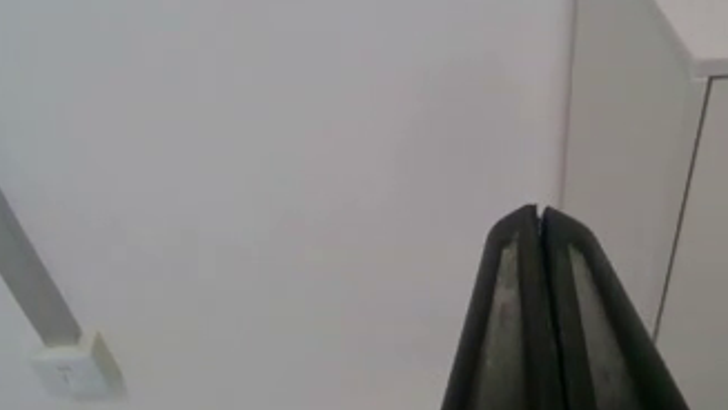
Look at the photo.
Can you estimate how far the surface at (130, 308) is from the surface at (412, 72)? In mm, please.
452
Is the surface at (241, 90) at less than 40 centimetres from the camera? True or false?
false
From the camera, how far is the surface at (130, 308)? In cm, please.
90.8
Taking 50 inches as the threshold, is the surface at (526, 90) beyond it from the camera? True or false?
false
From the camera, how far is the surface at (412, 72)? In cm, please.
70.2
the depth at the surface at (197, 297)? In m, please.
0.892
